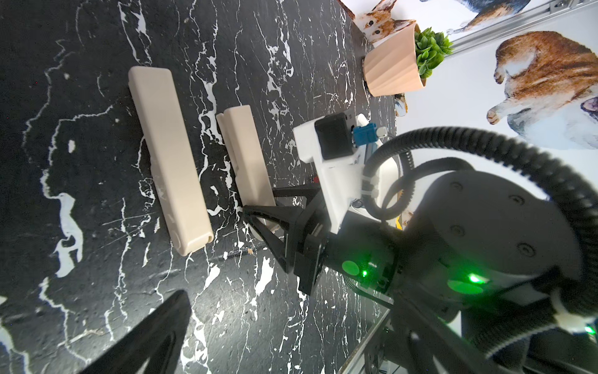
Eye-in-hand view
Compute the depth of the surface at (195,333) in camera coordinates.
Around 20 centimeters
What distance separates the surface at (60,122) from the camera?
Around 14 centimeters
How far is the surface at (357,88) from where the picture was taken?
Around 51 centimeters
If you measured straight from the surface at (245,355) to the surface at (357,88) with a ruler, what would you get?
Around 52 centimeters
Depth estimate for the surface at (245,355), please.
Around 24 centimeters
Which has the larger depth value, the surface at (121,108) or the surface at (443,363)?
The surface at (121,108)
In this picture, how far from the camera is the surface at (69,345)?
Around 14 centimeters
